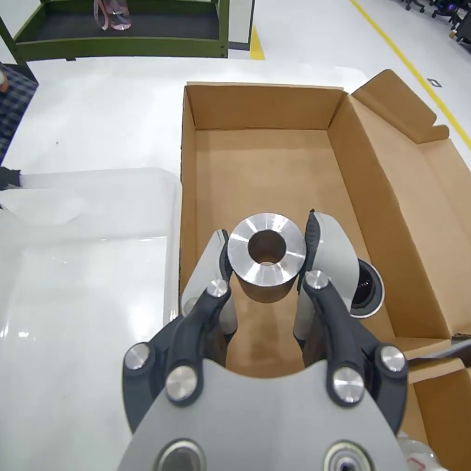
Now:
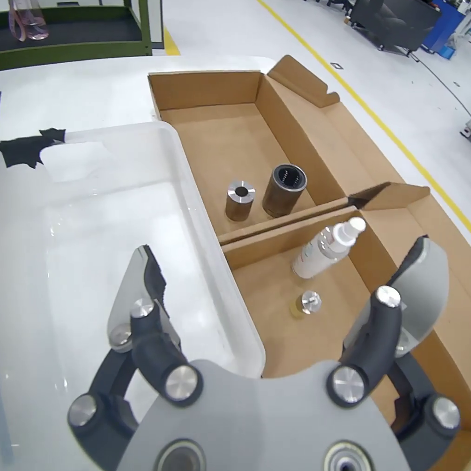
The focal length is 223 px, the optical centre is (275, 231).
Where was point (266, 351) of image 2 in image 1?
out of view
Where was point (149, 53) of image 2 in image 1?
[225, 54]
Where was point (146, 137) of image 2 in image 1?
[139, 187]
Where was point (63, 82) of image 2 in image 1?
[104, 80]
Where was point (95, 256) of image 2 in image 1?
[55, 333]
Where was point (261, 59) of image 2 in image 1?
[348, 71]
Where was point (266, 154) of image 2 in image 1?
[325, 211]
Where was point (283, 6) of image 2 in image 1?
[383, 14]
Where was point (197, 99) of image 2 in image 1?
[249, 119]
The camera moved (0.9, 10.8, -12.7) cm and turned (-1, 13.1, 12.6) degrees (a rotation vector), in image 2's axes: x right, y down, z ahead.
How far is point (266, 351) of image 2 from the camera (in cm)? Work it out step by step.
In image 1: out of view, so can't triangulate
Depth by eye ≈ 27.2 cm
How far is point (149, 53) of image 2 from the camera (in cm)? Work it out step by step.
In image 1: (225, 54)
Lens distortion: too large to triangulate
Depth by eye ≈ 76.3 cm
